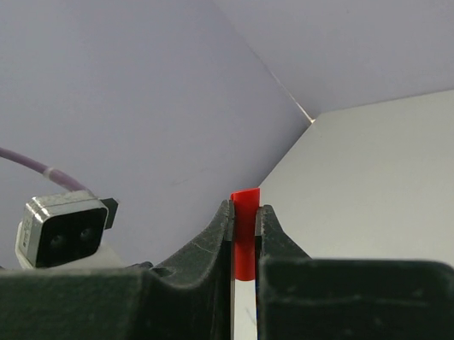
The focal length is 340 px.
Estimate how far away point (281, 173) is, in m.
0.80
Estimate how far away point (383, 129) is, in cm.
64.3
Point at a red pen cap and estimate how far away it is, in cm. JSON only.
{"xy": [244, 224], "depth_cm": 14.3}
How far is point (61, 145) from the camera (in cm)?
67.3
